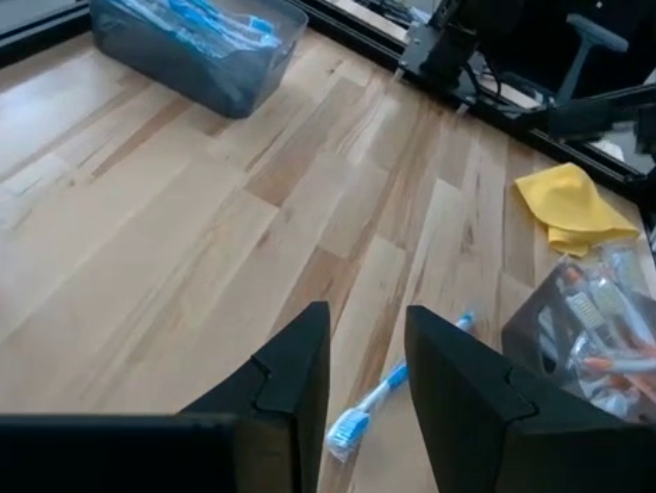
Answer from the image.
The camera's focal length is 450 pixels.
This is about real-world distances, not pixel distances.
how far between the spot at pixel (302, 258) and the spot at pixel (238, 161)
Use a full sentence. In the real scene, the spot at pixel (302, 258) and the spot at pixel (238, 161) are separated by 123 millimeters, point to point.
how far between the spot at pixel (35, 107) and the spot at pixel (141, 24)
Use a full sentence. In the real scene, the spot at pixel (35, 107) and the spot at pixel (141, 24) are separated by 127 millimeters, point to point.
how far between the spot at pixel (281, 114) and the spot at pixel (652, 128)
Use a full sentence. In the real scene, the spot at pixel (281, 114) and the spot at pixel (652, 128) are separated by 350 millimeters, point to point.
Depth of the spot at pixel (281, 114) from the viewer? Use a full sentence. The distance from the camera to the spot at pixel (281, 114) is 514 millimeters.
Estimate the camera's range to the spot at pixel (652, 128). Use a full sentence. The z-distance from the camera to the spot at pixel (652, 128) is 305 millimeters.
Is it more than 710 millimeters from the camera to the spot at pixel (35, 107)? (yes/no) No.
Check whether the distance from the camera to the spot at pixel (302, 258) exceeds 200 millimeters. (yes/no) Yes.
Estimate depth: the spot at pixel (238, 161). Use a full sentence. The camera depth at the spot at pixel (238, 161) is 437 millimeters.
